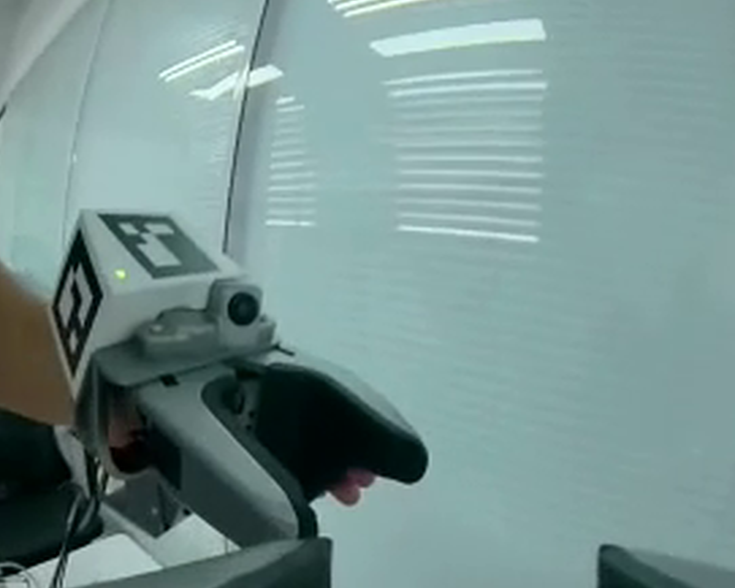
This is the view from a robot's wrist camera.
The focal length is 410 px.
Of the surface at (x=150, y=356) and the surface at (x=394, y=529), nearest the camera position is the surface at (x=150, y=356).
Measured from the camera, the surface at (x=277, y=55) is 78 centimeters away.
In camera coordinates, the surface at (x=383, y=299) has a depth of 63 centimeters.
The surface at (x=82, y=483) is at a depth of 122 centimeters.
